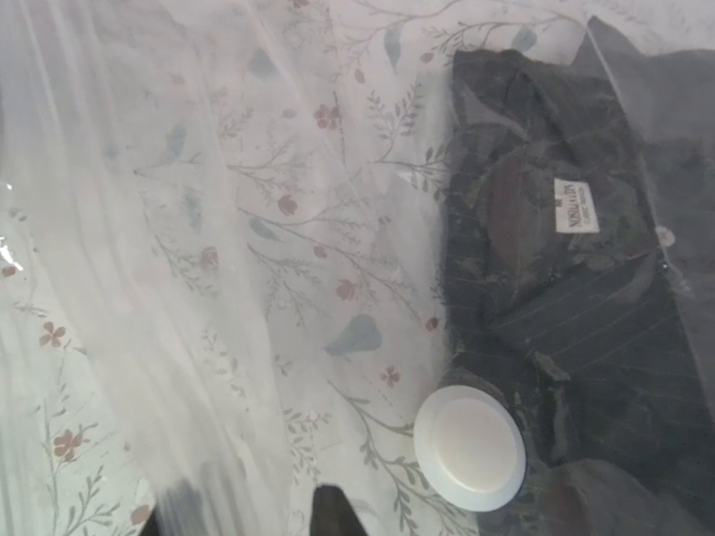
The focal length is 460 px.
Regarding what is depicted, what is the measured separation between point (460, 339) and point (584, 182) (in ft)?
0.376

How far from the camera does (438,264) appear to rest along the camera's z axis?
0.951 feet

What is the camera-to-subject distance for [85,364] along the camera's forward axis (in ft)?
0.685

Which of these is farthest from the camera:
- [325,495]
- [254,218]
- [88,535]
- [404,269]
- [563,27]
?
[563,27]

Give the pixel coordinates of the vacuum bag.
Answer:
(97, 134)

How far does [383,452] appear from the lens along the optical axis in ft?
0.835

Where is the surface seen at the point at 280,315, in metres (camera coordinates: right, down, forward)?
(-0.043, 0.024, 0.250)

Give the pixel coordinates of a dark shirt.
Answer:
(600,313)

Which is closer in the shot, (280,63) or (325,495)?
(325,495)

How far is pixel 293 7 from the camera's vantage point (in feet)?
0.972

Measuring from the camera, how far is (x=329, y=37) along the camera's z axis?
11.83 inches

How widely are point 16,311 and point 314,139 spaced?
0.615ft

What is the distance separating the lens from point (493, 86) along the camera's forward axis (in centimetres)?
30.7

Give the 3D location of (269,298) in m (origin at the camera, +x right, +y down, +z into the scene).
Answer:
(-0.049, 0.015, 0.249)

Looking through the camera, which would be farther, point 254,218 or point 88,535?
point 254,218

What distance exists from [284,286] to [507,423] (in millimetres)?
130

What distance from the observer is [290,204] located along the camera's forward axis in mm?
266

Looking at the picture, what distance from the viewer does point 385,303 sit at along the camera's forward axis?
0.896ft

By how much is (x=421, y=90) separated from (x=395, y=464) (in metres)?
0.212
